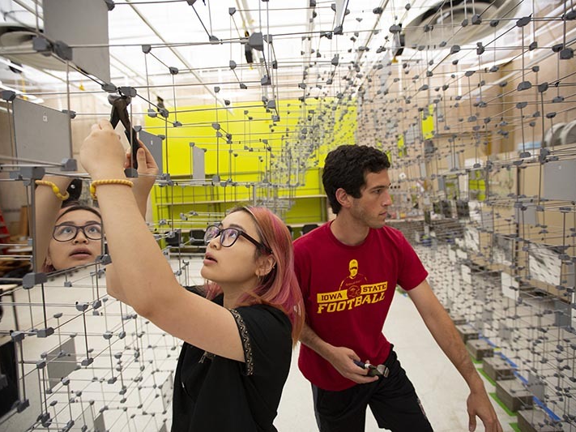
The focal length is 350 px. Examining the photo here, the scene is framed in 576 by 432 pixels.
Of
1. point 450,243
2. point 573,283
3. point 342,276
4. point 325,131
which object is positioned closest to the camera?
point 342,276

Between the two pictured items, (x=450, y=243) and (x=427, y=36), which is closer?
(x=427, y=36)

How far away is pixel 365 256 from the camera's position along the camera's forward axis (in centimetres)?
126

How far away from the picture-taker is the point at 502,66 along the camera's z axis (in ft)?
10.4

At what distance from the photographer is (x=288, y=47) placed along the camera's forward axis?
5.02 m

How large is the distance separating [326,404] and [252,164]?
4.20 meters

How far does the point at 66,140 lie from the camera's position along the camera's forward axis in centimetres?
74

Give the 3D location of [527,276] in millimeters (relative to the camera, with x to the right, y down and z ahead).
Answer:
(1338, 339, 1944)

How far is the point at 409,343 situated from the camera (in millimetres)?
2784

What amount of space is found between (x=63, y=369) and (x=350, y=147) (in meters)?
1.23

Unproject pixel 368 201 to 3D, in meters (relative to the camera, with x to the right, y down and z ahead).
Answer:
(0.28, -0.05, 1.22)

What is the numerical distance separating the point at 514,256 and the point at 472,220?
566 millimetres

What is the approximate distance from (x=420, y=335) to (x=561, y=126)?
1.82m

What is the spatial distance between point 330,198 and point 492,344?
6.84 feet

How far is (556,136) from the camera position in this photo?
223cm

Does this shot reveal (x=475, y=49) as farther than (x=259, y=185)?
No

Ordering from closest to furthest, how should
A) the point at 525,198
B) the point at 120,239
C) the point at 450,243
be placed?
the point at 120,239 → the point at 525,198 → the point at 450,243

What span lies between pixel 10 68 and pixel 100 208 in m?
0.87

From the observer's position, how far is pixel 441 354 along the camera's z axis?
2.56 m

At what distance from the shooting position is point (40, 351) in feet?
4.32

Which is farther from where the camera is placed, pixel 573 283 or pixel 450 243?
pixel 450 243

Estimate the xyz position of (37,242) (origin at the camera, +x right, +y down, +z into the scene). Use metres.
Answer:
(-0.55, 0.06, 0.79)

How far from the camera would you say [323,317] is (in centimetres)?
124
